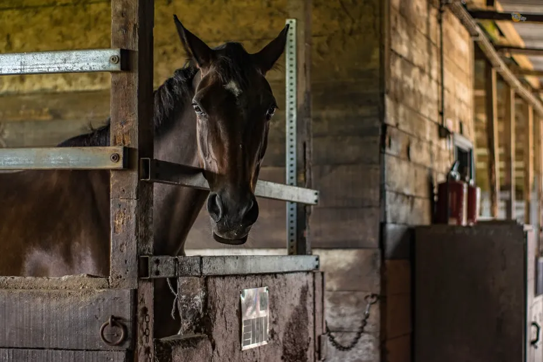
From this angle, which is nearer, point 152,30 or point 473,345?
point 152,30

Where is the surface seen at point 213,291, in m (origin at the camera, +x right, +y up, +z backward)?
(-0.20, -0.37, -4.61)

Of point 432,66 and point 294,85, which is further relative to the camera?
point 432,66

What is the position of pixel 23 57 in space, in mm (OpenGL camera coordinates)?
(-734, 365, -4062)

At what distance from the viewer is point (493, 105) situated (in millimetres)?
16057

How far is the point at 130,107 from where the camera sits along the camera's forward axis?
12.9ft

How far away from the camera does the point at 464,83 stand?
15.0 meters

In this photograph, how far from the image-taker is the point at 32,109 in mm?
10690

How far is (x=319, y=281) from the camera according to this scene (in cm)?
641

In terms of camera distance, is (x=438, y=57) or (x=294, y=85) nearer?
(x=294, y=85)

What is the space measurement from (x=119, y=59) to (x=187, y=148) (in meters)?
1.72

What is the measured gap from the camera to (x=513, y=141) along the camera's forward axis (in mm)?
18438

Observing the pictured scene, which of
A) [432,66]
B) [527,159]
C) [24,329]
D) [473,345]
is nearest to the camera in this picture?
[24,329]

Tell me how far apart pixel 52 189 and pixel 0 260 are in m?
0.36

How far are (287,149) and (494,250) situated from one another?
375 centimetres

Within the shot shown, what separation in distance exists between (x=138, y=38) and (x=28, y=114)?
272 inches

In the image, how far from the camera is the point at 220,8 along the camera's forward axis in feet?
33.0

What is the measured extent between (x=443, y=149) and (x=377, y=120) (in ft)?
11.6

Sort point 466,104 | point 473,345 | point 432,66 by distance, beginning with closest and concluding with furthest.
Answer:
point 473,345, point 432,66, point 466,104

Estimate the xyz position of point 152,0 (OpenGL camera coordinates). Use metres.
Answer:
(-0.36, 0.54, -4.12)

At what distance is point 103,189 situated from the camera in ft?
17.5

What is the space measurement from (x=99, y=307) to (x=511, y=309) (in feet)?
21.1

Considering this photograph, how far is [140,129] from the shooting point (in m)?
3.93
